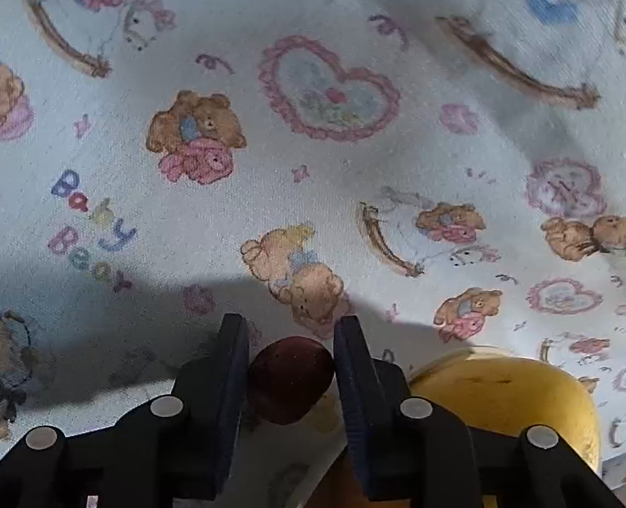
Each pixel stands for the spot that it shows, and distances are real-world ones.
Operator: Kindly provide the distance between pixel (523, 377) and pixel (373, 46).
Robot: Around 9.8 centimetres.
Operator: Quick sanity check: pixel (530, 394) more than 23 centimetres out from the camera? Return a boolean.
Robot: false
Operator: Is pixel (43, 12) nearer than 20 centimetres to the camera or not? Return a boolean.
Robot: true
